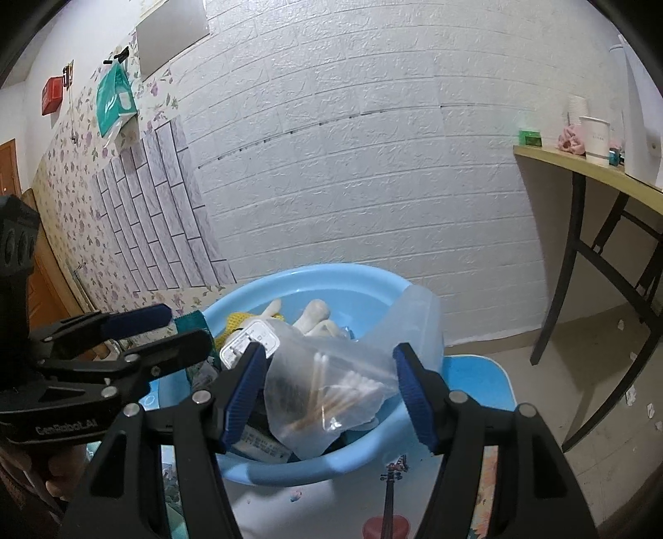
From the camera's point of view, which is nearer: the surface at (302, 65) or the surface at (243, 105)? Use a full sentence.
Of the surface at (302, 65) and the surface at (243, 105), the one in front from the camera's view is the surface at (302, 65).
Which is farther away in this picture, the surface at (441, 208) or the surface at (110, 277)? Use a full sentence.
Comparing how far the surface at (441, 208) and the surface at (110, 277) are from the camera, the farther is the surface at (110, 277).
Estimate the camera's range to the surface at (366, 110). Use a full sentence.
The camera is separated from the surface at (366, 110) by 493mm.
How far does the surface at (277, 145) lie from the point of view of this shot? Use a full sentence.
Relative to the camera, the surface at (277, 145) sits at a depth of 568mm.
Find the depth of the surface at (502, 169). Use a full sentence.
In camera coordinates, the surface at (502, 169) has a depth of 495mm.
